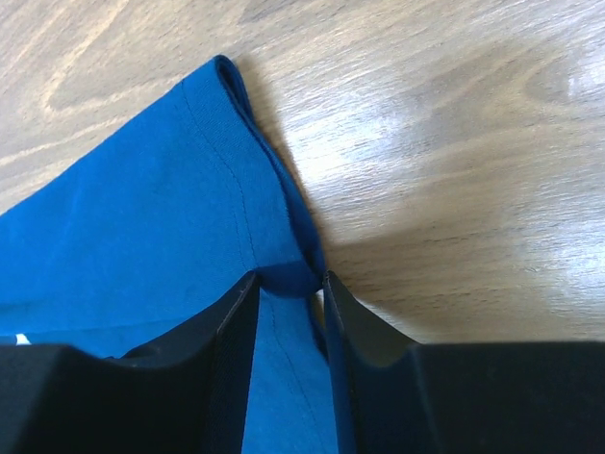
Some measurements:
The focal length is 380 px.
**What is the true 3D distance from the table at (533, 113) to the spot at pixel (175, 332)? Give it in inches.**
Around 4.4 inches.

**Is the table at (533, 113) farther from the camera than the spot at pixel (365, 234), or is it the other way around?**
The spot at pixel (365, 234).

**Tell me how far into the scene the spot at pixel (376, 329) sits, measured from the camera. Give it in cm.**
Around 8.9 centimetres.

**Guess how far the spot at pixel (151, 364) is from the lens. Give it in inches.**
Around 2.4 inches.

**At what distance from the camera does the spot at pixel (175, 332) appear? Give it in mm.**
Around 89 millimetres.

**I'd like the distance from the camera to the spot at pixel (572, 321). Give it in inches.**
Around 4.5 inches.

